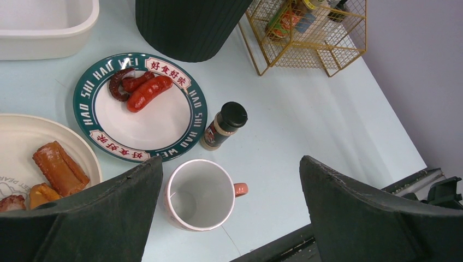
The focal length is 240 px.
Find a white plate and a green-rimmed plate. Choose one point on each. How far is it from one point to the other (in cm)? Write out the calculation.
White plate: at (28, 131), depth ≈ 29.7 cm
Green-rimmed plate: at (159, 131), depth ≈ 38.0 cm
Offset in the image plane ≈ 14.4 cm
Depth offset = 38.0 − 29.7 = 8.3 cm
Distance = √(offset in the image plane² + depth offset²) = √(14.4² + 8.3²) = 16.6 cm
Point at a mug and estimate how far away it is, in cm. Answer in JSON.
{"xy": [201, 192], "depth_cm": 33.4}
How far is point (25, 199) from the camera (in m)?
0.27
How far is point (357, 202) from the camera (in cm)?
8.0
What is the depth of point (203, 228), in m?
0.25
